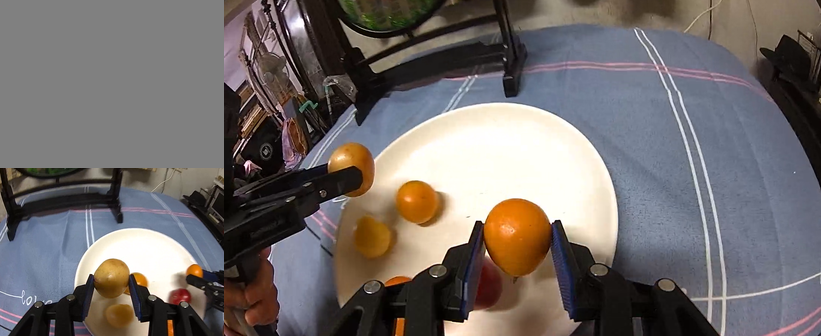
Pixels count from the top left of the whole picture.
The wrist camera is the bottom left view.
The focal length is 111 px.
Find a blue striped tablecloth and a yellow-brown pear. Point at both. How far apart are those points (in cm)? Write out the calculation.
Blue striped tablecloth: at (42, 249), depth: about 21.2 cm
Yellow-brown pear: at (112, 278), depth: about 11.1 cm
Gap across the image: about 15.5 cm
Depth gap = 21.2 - 11.1 = 10.1 cm
Straight-line distance = sqrt(gap across the image^2 + depth gap^2) = sqrt(15.5^2 + 10.1^2) = 18.5 cm
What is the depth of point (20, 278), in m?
0.158
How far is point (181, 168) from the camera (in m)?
0.748
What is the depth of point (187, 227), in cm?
32.9
